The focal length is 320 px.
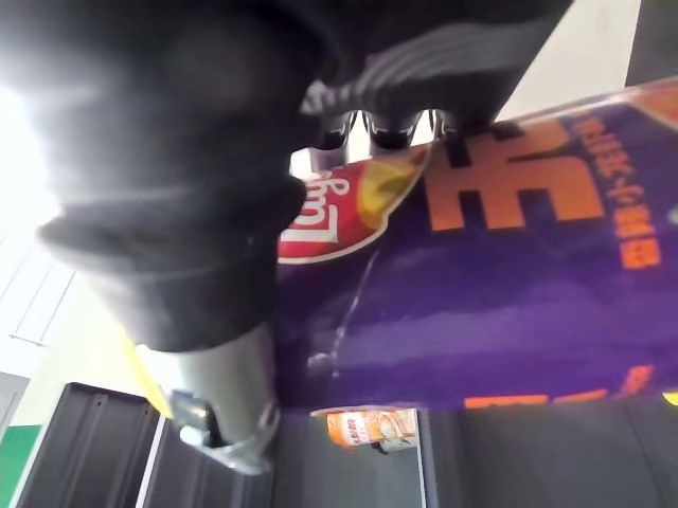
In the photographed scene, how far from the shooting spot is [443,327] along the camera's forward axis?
0.074m

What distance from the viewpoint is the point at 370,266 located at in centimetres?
8.0

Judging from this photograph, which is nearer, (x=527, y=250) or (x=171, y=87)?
(x=171, y=87)

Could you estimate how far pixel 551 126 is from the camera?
8.2cm

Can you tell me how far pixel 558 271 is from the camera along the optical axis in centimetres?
7.0

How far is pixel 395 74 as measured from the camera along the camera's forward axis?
0.067 meters

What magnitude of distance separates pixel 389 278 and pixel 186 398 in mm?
53

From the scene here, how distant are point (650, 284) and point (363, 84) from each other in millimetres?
73

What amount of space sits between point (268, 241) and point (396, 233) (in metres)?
0.035

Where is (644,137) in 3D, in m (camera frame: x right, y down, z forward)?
(0.073, -0.030, 0.073)

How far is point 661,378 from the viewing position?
6.8cm

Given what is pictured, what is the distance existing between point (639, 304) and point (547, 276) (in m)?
0.018

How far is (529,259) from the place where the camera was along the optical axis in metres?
0.072

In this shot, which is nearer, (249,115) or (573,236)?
(249,115)

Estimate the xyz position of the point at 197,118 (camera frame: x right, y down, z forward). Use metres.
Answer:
(-0.017, -0.019, 0.041)

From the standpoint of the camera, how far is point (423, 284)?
0.077 m
